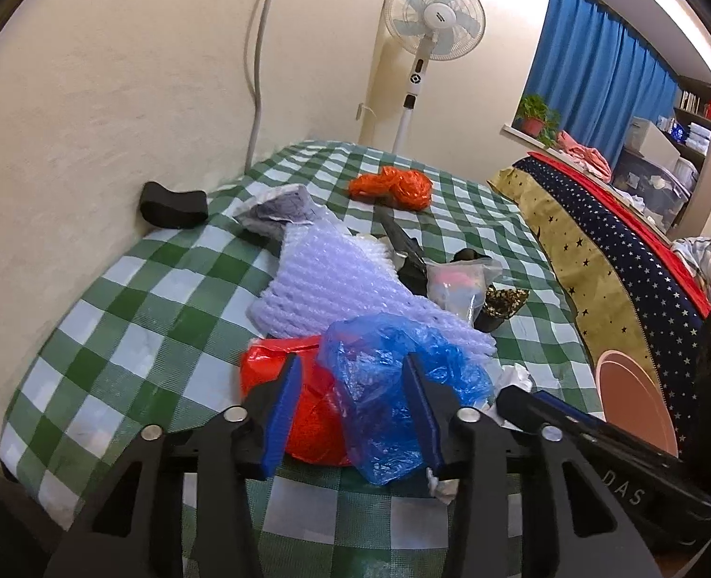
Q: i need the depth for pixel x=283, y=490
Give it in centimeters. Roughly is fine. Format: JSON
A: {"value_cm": 11}
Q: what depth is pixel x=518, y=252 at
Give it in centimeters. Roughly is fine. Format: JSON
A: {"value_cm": 37}
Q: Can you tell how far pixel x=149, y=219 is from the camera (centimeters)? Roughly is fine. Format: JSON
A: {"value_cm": 20}
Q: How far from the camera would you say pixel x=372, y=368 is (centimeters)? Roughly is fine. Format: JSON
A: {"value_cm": 13}
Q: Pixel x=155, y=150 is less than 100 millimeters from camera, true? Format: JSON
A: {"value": false}
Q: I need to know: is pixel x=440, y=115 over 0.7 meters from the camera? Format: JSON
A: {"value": true}
